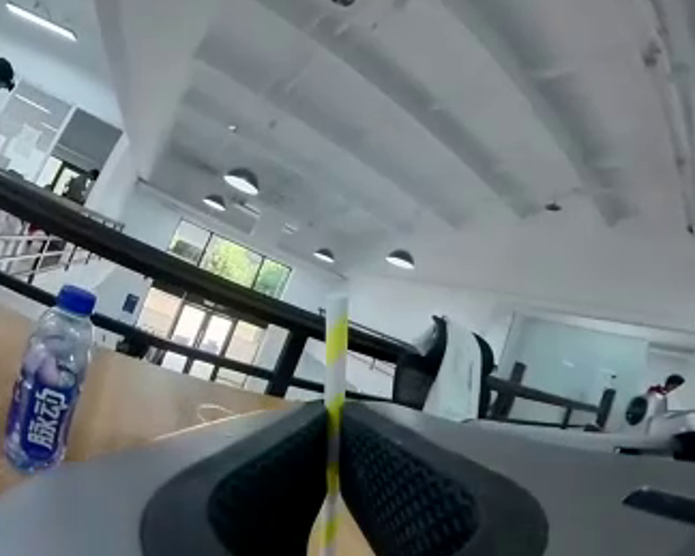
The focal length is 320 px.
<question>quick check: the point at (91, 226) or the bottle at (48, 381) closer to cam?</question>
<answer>bottle at (48, 381)</answer>
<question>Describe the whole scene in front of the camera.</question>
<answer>A gripper holds a yellow and white striped stick upright above a table, with a labelled plastic drink bottle standing to the left. Behind it are black railings, a chair with something white over it, and a person at the right. The room is bright and white, with hanging lamps, ceiling beams and large windows.</answer>
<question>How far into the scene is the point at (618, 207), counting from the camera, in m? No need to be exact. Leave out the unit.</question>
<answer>4.2</answer>
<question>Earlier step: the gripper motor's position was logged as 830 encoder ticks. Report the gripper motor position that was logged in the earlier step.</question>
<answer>830 encoder ticks</answer>
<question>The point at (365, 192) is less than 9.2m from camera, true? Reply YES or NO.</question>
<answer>YES.</answer>
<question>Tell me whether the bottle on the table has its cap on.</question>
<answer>Yes, it does.</answer>
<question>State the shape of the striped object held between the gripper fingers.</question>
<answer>Long, thin and straight</answer>
